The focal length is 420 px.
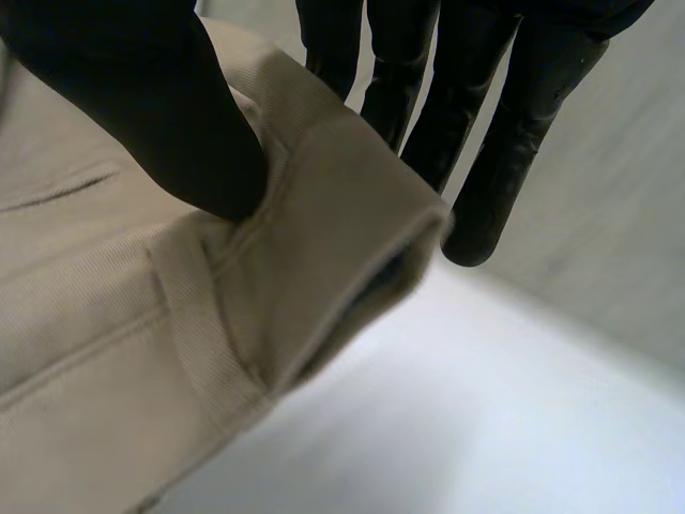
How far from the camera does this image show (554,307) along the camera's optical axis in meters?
0.576

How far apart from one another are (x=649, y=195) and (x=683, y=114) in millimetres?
93

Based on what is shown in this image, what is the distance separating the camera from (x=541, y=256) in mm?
576

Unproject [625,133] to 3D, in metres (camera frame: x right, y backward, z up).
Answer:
(0.341, -0.496, 0.143)

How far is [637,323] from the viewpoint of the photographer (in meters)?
0.527

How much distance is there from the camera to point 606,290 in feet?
1.768

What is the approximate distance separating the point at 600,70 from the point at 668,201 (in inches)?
6.85

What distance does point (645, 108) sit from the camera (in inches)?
18.94

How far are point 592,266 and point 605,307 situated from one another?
5.7cm

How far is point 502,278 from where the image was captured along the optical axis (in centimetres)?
61.0

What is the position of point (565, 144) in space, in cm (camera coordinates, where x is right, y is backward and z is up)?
(28.9, -53.3, 13.9)

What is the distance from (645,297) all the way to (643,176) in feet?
0.487

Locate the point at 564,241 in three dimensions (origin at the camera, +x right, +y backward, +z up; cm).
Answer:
(29.9, -55.5, 1.6)

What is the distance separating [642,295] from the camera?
51.7cm

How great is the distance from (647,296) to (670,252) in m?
0.059

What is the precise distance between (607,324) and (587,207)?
156mm

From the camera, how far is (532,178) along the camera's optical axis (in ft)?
1.847

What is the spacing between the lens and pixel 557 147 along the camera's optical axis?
539 millimetres
